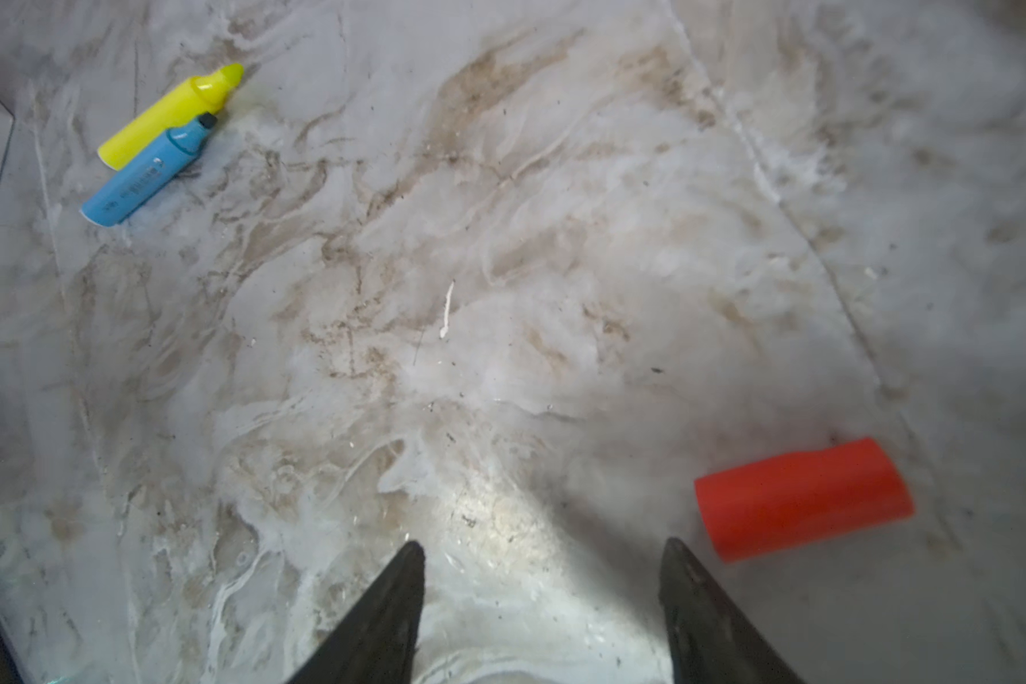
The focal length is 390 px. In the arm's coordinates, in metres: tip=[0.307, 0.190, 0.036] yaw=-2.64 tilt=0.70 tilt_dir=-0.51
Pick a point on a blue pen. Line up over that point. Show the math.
Blue pen: at (174, 148)
Going straight down, the gripper lands at: (574, 533)
Error right in the image ≈ -0.207 m
Error up in the image ≈ 0.151 m
Image right, in the arm's axes = (cos(yaw), sin(yaw)) = (cos(-2.64), sin(-2.64)) = (-0.877, -0.481)
Image up, in the arm's axes = (-sin(yaw), cos(yaw)) = (0.481, -0.877)
Move = error right × image right + error up × image up = -0.207 × (-0.877, -0.481) + 0.151 × (0.481, -0.877) = (0.254, -0.033) m
New position = tip + move = (0.307, 0.190) + (0.254, -0.033) = (0.561, 0.157) m
Distance to move = √(0.254² + (-0.033)²) = 0.256 m
Lined up before moving (within 0.02 m)? 0.256 ≥ 0.02, so no
